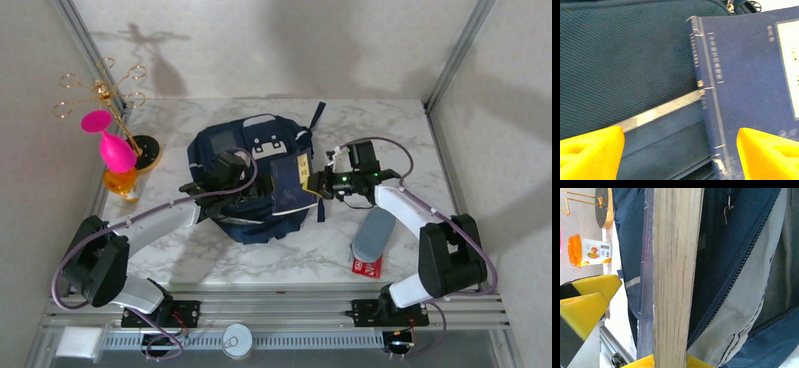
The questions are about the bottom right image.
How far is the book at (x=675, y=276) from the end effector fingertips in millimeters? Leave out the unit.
59
